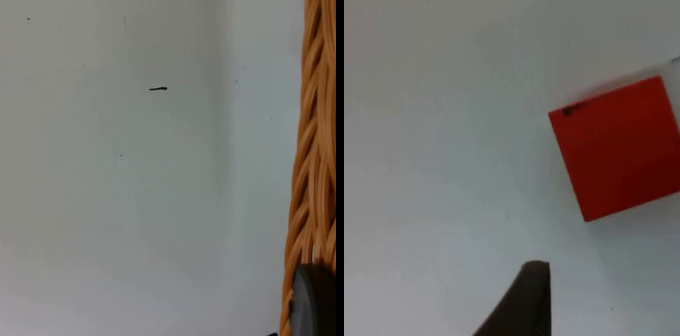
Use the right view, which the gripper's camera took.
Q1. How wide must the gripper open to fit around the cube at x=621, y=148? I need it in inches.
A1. 1.9 in

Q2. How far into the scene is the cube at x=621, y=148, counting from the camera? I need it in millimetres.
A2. 193 mm

